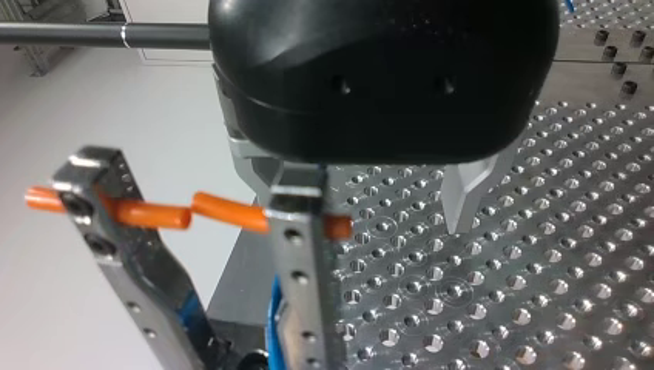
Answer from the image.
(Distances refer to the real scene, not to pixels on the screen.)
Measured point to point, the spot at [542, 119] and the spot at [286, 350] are 32.3 cm apart.
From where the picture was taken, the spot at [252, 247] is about 26.7 cm away.
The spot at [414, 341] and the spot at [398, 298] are 2.4 cm apart.
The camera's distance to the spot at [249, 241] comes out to 27.0 cm.
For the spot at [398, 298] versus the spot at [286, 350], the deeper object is the spot at [398, 298].
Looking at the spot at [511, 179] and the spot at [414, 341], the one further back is the spot at [511, 179].
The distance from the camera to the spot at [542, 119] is 33.9 cm.
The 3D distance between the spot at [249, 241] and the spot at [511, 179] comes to 16.6 cm.
